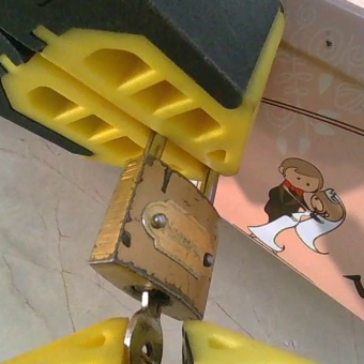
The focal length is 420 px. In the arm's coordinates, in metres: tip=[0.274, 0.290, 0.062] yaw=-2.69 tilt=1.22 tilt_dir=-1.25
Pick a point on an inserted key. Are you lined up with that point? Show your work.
Inserted key: pixel (145, 338)
Spot straight below the gripper: (158, 341)
Offset right in the picture ≈ -0.006 m
Offset up in the picture ≈ -0.004 m
Picture right, in the arm's axes = (cos(yaw), sin(yaw)) = (cos(-2.69), sin(-2.69)) = (-0.900, -0.436)
Picture up, in the arm's axes = (-sin(yaw), cos(yaw)) = (0.436, -0.900)
Move = offset right * picture right + offset up * picture up = -0.006 * (-0.900, -0.436) + (-0.004) * (0.436, -0.900) = (0.004, 0.006) m
New position = tip + move = (0.274, 0.290) + (0.004, 0.006) = (0.278, 0.296) m
Distance to move = sqrt(0.004^2 + 0.006^2) = 0.007 m
Lined up (within 0.02 m)? 0.007 < 0.02, so yes
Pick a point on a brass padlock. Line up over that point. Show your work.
Brass padlock: pixel (157, 234)
Spot straight below the gripper: (158, 341)
Offset right in the picture ≈ -0.007 m
Offset up in the picture ≈ 0.016 m
Picture right, in the arm's axes = (cos(yaw), sin(yaw)) = (cos(-2.69), sin(-2.69)) = (-0.900, -0.436)
Picture up, in the arm's axes = (-sin(yaw), cos(yaw)) = (0.436, -0.900)
Move = offset right * picture right + offset up * picture up = -0.007 * (-0.900, -0.436) + 0.016 * (0.436, -0.900) = (0.013, -0.011) m
New position = tip + move = (0.274, 0.290) + (0.013, -0.011) = (0.287, 0.279) m
Distance to move = sqrt(0.013^2 + (-0.011)^2) = 0.017 m
Lined up before the move (within 0.02 m)? 0.017 < 0.02, so yes
